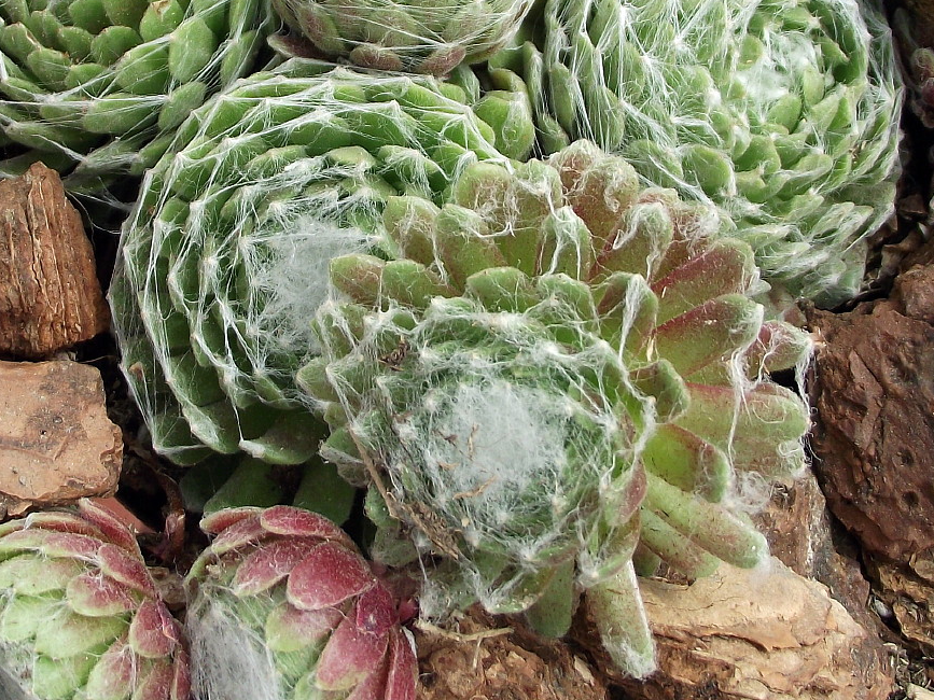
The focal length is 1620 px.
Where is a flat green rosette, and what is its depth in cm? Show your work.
Location: (558, 392)
Endpoints: (388, 249), (762, 554)
Size in the image = √((762 − 388)² + (554 − 249)²) = 483 px
Physical size ≈ 4.4 cm
Distance from the camera = focal length × physical size ÷ size in the image = 1620 × 4.4 ÷ 483 = 14.8 cm
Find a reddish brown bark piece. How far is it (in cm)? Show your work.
Location: (756, 663)
Endpoints: (573, 631), (890, 684)
Size in the image = √((890 − 573)² + (684 − 631)²) = 321 px
Physical size ≈ 3.2 cm
Distance from the camera = focal length × physical size ÷ size in the image = 1620 × 3.2 ÷ 321 = 16.1 cm
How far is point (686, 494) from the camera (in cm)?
15.0
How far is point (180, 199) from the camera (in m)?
0.17
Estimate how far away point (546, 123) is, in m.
0.19
